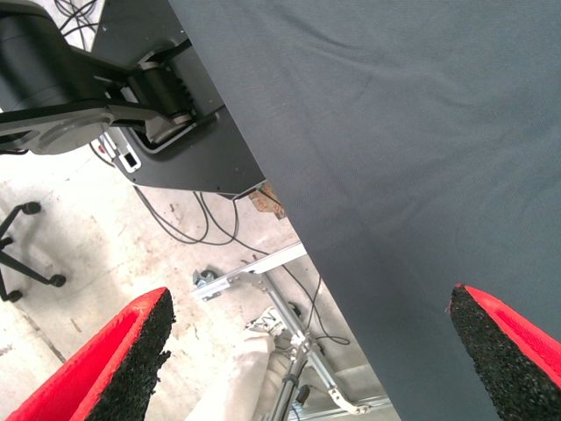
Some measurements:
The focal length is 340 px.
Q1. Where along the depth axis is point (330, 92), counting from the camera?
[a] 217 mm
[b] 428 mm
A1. [a]

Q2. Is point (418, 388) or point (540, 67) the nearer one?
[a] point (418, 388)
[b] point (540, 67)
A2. [b]

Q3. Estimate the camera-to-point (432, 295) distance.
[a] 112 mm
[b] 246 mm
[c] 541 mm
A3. [b]

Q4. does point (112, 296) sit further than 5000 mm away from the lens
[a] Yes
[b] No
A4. [b]

